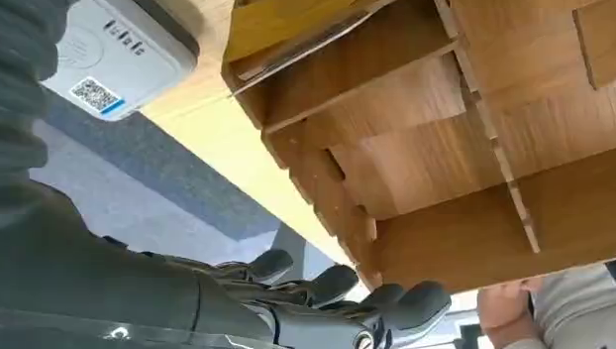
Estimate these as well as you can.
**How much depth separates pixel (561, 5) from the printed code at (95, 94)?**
9.1 cm, approximately.

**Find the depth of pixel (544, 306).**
It's roughly 73.6 cm from the lens.

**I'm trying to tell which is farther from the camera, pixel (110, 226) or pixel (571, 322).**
That would be pixel (110, 226).

